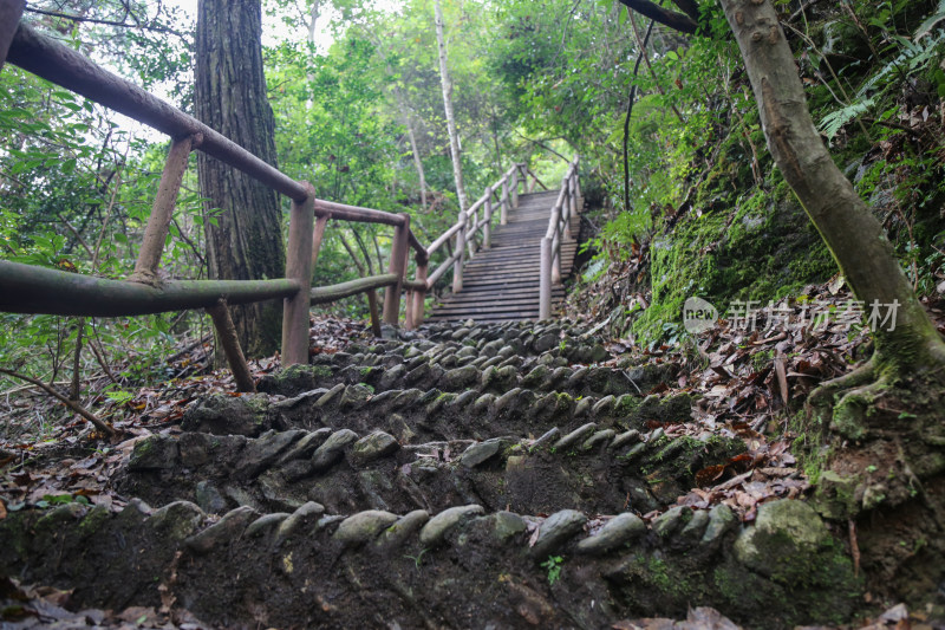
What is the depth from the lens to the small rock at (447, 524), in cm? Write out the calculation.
Edge pixels: (421, 543), (480, 505)
Actual span across the view ≈ 19.0 cm
Span in pixels = sqrt((480 - 421)^2 + (543 - 505)^2) = 70 px
Focal length ≈ 530 px
Depth = focal length * actual span / span in pixels = 530 * 19.0 / 70 = 143.9 cm
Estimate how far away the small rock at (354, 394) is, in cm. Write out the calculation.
Edge pixels: (341, 395), (373, 395)
Actual span across the view ≈ 14.3 cm
Span in pixels = 373 - 341 = 32 px
Depth = focal length * actual span / span in pixels = 530 * 14.3 / 32 = 236.8 cm
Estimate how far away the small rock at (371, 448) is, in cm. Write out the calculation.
Edge pixels: (348, 459), (397, 439)
Actual span across the view ≈ 18.4 cm
Span in pixels = sqrt((397 - 348)^2 + (459 - 439)^2) = 53 px
Depth = focal length * actual span / span in pixels = 530 * 18.4 / 53 = 184.0 cm
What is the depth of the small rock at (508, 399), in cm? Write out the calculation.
Edge pixels: (493, 408), (521, 388)
Actual span across the view ≈ 15.5 cm
Span in pixels = sqrt((521 - 493)^2 + (408 - 388)^2) = 34 px
Depth = focal length * actual span / span in pixels = 530 * 15.5 / 34 = 241.6 cm
